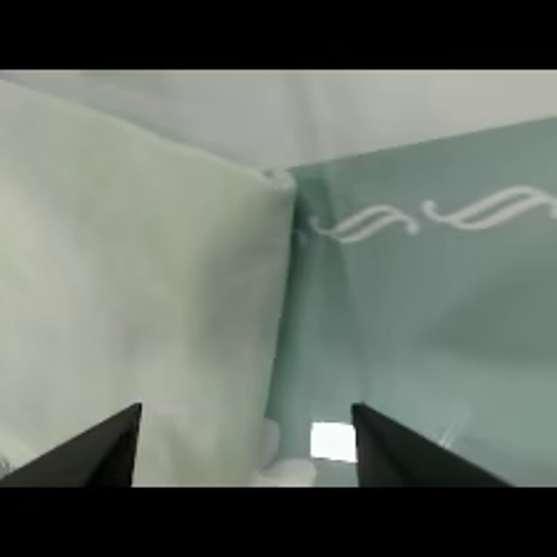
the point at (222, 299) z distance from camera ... 20.2 cm
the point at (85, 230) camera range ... 23.9 cm
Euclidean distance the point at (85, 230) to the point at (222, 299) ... 7.6 cm
